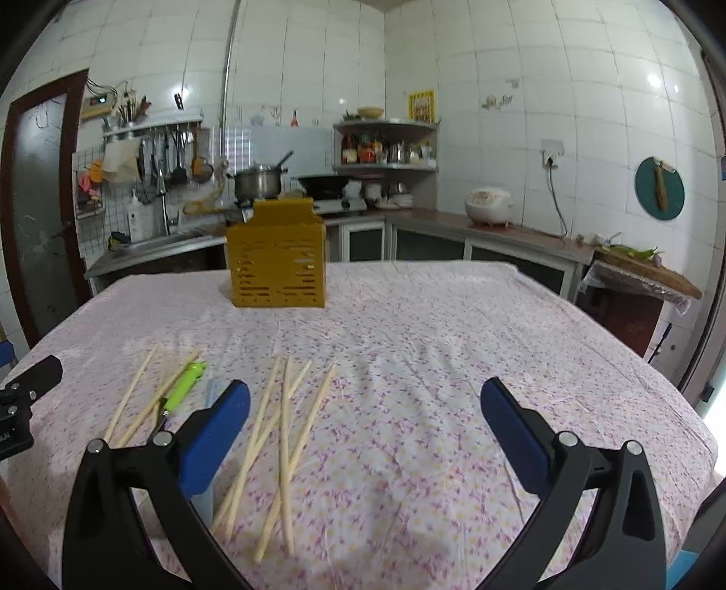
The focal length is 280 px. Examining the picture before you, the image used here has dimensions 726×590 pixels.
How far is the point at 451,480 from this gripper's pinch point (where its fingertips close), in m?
0.121

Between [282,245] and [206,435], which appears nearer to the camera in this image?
[206,435]

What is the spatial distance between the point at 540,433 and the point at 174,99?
6.073 ft

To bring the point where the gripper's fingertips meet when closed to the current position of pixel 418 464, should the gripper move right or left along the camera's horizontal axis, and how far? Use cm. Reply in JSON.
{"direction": "right", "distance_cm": 4.0}

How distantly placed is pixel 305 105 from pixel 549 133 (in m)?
1.565

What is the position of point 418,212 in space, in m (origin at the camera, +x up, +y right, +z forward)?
(0.560, 0.356, 1.737)

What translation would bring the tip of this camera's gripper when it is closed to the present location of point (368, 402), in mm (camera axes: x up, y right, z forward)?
(-61, 3, 118)

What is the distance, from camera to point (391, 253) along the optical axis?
63.19 inches

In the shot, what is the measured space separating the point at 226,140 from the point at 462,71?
5.323 feet

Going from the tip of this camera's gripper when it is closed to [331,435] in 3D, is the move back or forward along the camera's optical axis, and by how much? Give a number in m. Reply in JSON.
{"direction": "forward", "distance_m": 0.082}

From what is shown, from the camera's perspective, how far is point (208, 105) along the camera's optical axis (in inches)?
44.73

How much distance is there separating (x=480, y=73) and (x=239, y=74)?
154.1 centimetres

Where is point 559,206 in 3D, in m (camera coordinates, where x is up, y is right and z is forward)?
(0.526, 1.126, 1.256)

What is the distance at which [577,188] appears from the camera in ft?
3.722

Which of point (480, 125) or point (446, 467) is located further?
point (480, 125)

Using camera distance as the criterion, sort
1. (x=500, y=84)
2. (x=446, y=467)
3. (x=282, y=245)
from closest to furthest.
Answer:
1. (x=446, y=467)
2. (x=282, y=245)
3. (x=500, y=84)

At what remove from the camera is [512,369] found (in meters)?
0.286

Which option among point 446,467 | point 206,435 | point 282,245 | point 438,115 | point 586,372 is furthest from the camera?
point 438,115

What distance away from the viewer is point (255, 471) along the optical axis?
0.169 m

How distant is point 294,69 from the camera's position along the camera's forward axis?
4.511 ft

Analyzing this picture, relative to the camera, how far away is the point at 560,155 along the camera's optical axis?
1146 mm

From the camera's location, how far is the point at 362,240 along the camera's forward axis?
4.930ft

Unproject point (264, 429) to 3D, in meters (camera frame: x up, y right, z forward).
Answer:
(-0.112, -0.085, 0.210)

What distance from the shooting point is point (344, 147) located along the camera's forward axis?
5.920ft

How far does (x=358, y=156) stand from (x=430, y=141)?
538 mm

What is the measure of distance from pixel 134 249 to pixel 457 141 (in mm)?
1986
